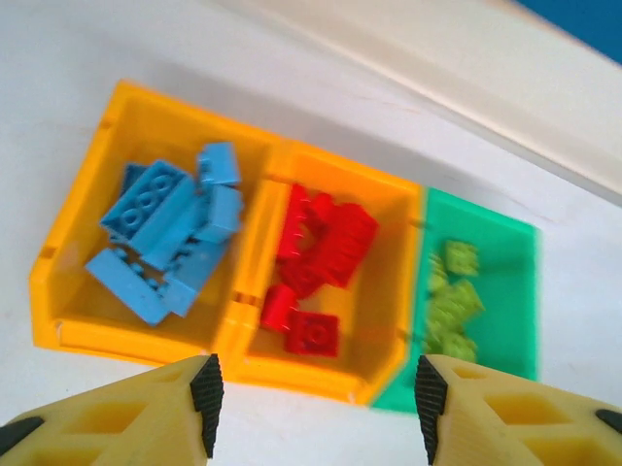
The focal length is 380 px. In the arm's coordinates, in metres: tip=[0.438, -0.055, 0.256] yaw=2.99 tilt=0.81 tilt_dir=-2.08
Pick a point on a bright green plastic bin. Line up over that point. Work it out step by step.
Bright green plastic bin: at (503, 332)
Where the gripper would land: (227, 359)
Offset right in the picture ≈ 0.239 m
Offset up in the picture ≈ 0.019 m
Picture right, in the arm's axes = (cos(yaw), sin(yaw)) = (cos(2.99), sin(2.99)) = (-0.989, 0.151)
Picture up, in the arm's axes = (-sin(yaw), cos(yaw)) = (-0.151, -0.989)
Move = offset right · picture right + offset up · picture up = 0.239 · (-0.989, 0.151) + 0.019 · (-0.151, -0.989) = (-0.239, 0.017) m
New position = tip + move = (0.438, -0.055) + (-0.239, 0.017) = (0.199, -0.038) m
Length of the move = √((-0.239)² + 0.017²) = 0.240 m
Already lined up (within 0.02 m)? 0.240 ≥ 0.02, so no
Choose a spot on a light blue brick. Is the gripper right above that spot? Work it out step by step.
Light blue brick: at (118, 276)
Where the gripper would land: (227, 359)
Offset right in the picture ≈ -0.075 m
Offset up in the picture ≈ 0.055 m
Picture right, in the arm's axes = (cos(yaw), sin(yaw)) = (cos(2.99), sin(2.99)) = (-0.989, 0.151)
Picture up, in the arm's axes = (-sin(yaw), cos(yaw)) = (-0.151, -0.989)
Move = offset right · picture right + offset up · picture up = -0.075 · (-0.989, 0.151) + 0.055 · (-0.151, -0.989) = (0.066, -0.066) m
New position = tip + move = (0.438, -0.055) + (0.066, -0.066) = (0.504, -0.121) m
Length of the move = √(0.066² + (-0.066)²) = 0.093 m
Lined up (within 0.02 m)? 0.093 ≥ 0.02, so no
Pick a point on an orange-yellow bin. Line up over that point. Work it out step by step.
Orange-yellow bin: at (148, 126)
Where the gripper would land: (227, 359)
Offset right in the picture ≈ -0.067 m
Offset up in the picture ≈ 0.166 m
Picture right, in the arm's axes = (cos(yaw), sin(yaw)) = (cos(2.99), sin(2.99)) = (-0.989, 0.151)
Picture up, in the arm's axes = (-sin(yaw), cos(yaw)) = (-0.151, -0.989)
Move = offset right · picture right + offset up · picture up = -0.067 · (-0.989, 0.151) + 0.166 · (-0.151, -0.989) = (0.041, -0.174) m
New position = tip + move = (0.438, -0.055) + (0.041, -0.174) = (0.479, -0.229) m
Length of the move = √(0.041² + (-0.174)²) = 0.179 m
Already lined up (within 0.02 m)? 0.179 ≥ 0.02, so no
